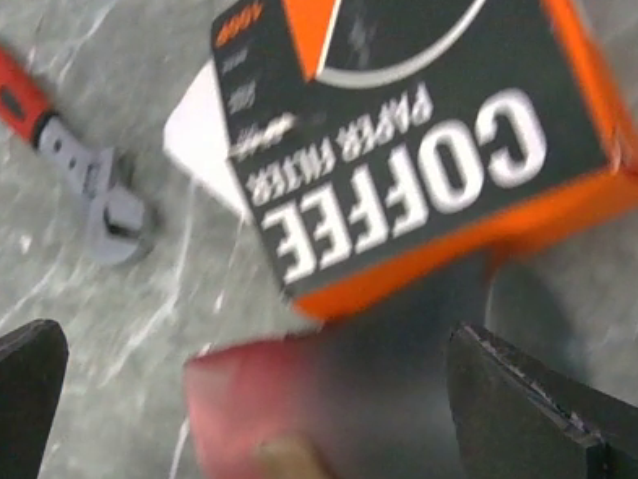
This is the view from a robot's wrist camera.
### distance from camera to the point at (67, 60)? Use a full sentence.
Relative to the camera, the point at (67, 60) sits at a depth of 454 mm.

### Depth of the point at (122, 304) from the viewer? Use a full sentence.
The point at (122, 304) has a depth from the camera of 407 mm.

### Is the point at (67, 198) or the point at (526, 200) the nearer one? Use a full sentence.
Comparing the point at (67, 198) with the point at (526, 200), the nearer to the camera is the point at (526, 200).

